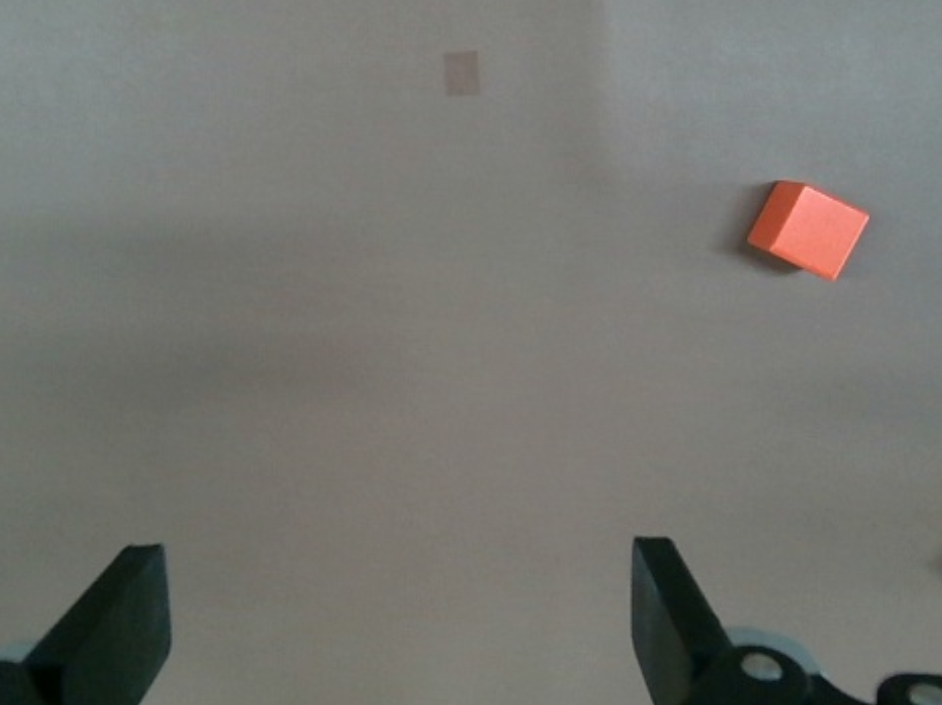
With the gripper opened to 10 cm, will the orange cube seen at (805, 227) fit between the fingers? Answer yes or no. Yes
